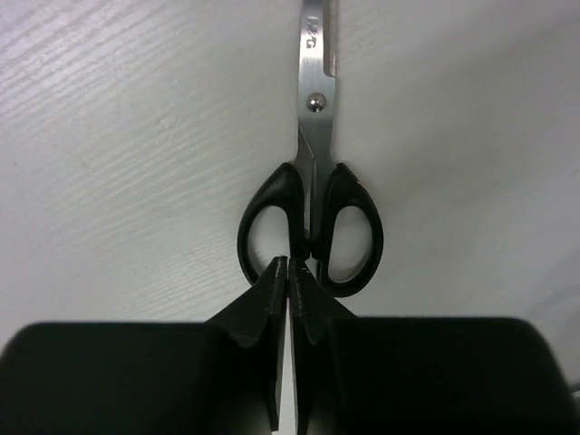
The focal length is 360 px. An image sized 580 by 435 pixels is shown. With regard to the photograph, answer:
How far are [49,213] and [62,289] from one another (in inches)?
1.53

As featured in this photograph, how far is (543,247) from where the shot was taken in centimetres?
17.1

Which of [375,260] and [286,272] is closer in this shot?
[286,272]

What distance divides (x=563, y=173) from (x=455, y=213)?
0.163 ft

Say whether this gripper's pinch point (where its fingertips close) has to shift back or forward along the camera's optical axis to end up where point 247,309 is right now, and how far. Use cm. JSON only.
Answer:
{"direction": "back", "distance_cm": 5.9}

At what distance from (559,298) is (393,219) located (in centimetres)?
10.4

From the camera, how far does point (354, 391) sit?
34mm

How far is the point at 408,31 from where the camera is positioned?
0.13 m

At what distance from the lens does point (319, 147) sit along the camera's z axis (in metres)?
0.14

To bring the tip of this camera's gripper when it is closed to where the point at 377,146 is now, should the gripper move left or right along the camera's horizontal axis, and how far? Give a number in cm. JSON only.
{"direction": "right", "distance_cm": 3.8}

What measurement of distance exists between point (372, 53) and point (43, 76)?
0.12 meters

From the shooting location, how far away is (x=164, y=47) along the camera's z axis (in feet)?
0.43

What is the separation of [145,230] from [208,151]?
47 millimetres

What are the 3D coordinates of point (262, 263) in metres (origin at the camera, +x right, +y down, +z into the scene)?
(-0.011, 0.022, 0.166)

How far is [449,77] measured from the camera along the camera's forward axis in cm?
14.0

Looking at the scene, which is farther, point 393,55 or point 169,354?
point 393,55

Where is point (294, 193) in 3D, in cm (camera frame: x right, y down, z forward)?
(0.3, -0.9, 14.5)

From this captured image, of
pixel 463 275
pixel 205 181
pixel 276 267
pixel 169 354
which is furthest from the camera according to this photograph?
pixel 463 275

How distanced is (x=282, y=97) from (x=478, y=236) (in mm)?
111

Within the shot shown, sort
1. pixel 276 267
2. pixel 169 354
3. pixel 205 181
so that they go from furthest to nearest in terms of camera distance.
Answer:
pixel 205 181 > pixel 276 267 > pixel 169 354

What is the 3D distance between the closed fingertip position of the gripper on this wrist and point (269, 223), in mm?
21

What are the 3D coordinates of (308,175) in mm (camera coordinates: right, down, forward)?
(9, -17, 149)

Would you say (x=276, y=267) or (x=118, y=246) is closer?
(x=276, y=267)

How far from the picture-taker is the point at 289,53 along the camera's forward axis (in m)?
0.13

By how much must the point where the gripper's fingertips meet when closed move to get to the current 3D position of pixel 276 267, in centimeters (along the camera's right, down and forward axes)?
(-0.4, -0.2, -1.9)

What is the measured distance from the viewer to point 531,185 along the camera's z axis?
0.16 metres

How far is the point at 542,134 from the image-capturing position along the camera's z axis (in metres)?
0.15
